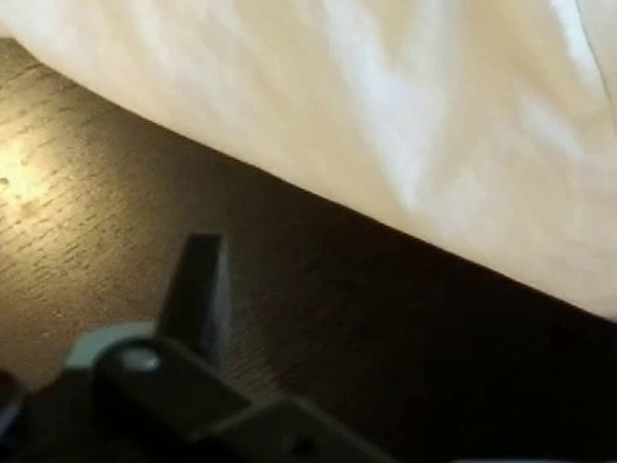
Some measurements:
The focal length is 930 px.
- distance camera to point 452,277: 44.3 centimeters
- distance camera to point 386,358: 45.7 centimeters
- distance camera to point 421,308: 44.8 centimeters
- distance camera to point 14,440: 10.7 centimeters
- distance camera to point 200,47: 36.7 centimeters
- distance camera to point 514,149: 39.2 centimeters
